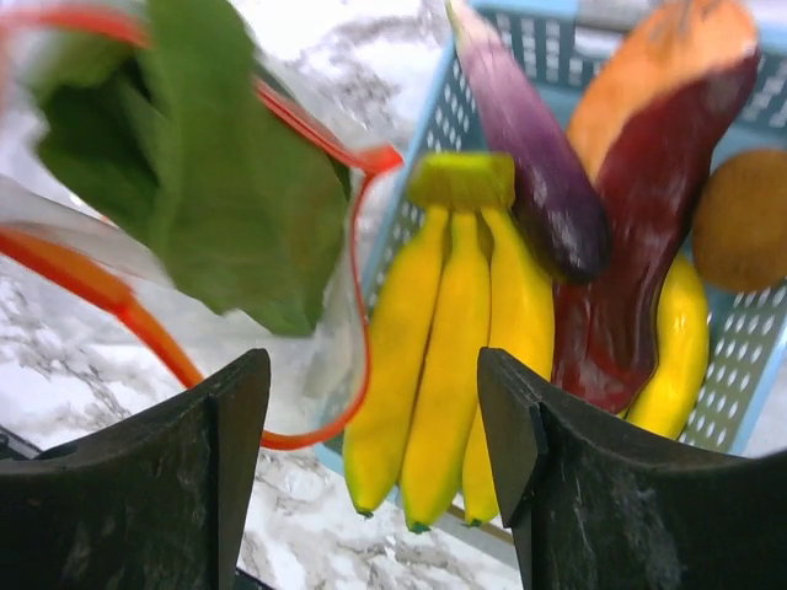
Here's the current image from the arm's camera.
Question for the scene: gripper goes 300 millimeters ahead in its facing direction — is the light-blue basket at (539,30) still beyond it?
No.
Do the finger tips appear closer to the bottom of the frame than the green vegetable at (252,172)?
Yes.
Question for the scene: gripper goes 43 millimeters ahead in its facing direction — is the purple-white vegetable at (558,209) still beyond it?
Yes.
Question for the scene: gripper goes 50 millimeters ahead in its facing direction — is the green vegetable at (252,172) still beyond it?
No.
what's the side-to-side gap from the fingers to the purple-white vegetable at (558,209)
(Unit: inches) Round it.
Right 4 inches.
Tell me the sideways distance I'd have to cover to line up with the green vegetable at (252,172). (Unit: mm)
Left 33 millimeters.
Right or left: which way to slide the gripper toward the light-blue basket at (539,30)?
Right.
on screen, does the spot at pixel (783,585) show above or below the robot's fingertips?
Below.
